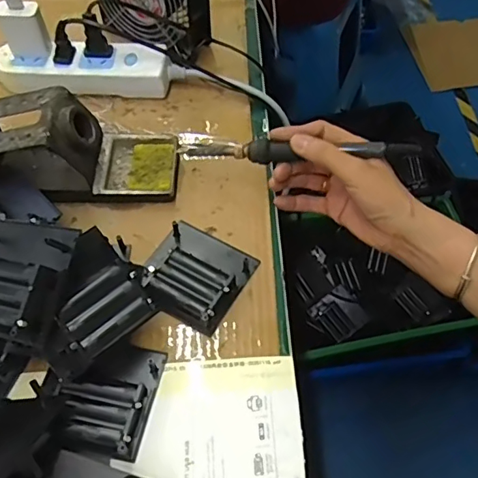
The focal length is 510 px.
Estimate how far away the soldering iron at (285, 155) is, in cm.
44.2
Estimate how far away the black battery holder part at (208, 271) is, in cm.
41.2
